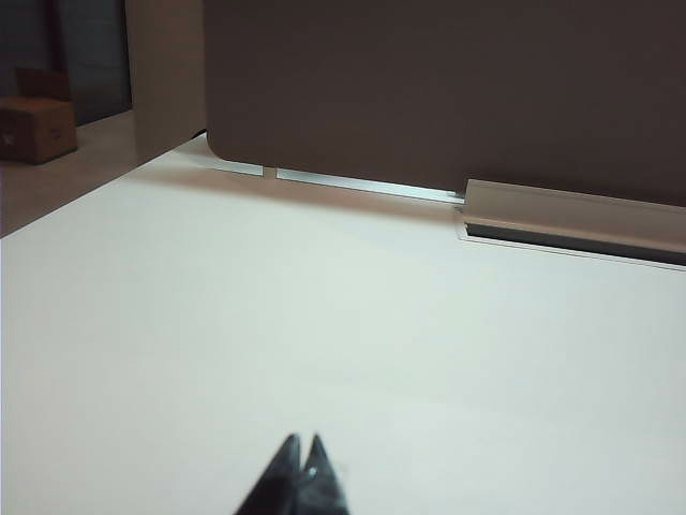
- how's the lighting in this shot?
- the white tabletop is brightly lit while the background is quite dim.
- Range to the cardboard box at pixel (34,130)? Tell me briefly.
- 250.0 cm.
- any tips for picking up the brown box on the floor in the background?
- support it from underneath with two hands or arms, since it could be heavy and its flap looks open.
- Tell me which of point (63,305) and point (194,140) is more distant from the lens. Tell me briefly.
- Point (194,140) sits farther back.
- distance from the cardboard box at pixel (34,130) to point (456,362)? Tell me briefly.
- I get 280.1 cm.
- 30 cm: is point (573,98) farther than that from the camera? Answer yes or no.
- yes
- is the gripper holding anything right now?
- no, the gripper doesn't seem to be holding anything.
